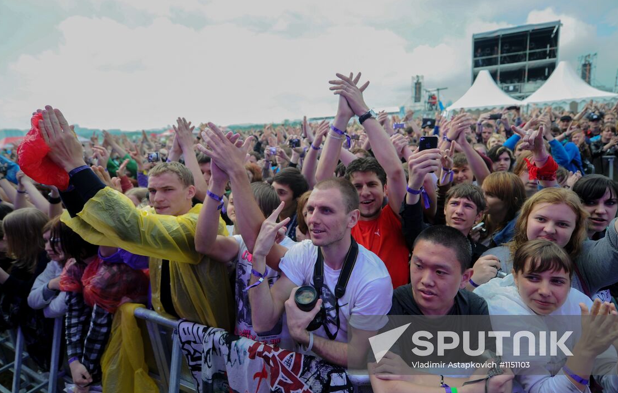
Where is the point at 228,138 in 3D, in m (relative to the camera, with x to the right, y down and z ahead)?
(-0.49, -0.36, 1.96)

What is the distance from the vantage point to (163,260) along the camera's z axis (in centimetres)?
228

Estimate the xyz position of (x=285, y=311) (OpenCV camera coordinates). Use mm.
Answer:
(-123, 623, 1789)

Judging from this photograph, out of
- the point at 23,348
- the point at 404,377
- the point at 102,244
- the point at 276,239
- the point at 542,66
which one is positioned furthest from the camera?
the point at 542,66

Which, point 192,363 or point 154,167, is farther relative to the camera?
point 154,167

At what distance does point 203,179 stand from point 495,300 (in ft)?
8.87

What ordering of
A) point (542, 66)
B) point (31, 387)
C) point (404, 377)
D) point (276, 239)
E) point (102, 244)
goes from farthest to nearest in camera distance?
1. point (542, 66)
2. point (31, 387)
3. point (276, 239)
4. point (102, 244)
5. point (404, 377)

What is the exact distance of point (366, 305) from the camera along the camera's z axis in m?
1.73

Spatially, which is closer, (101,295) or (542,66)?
(101,295)

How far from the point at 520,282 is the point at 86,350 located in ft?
10.0

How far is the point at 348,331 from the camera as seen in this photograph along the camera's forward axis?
1776 millimetres

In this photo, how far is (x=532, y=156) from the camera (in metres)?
3.39

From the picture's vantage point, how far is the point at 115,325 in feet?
8.12

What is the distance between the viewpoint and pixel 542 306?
172 centimetres

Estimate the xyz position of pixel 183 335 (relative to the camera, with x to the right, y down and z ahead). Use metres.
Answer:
(-0.73, 0.82, 1.97)

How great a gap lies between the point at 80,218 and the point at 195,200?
1960 millimetres

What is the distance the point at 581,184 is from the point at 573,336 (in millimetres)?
1778

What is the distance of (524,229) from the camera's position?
2.29 meters

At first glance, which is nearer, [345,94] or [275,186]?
[345,94]

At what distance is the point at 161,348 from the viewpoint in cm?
229

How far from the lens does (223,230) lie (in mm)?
2383

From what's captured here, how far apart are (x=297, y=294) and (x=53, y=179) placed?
1.48m

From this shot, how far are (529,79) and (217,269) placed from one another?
53.7 meters
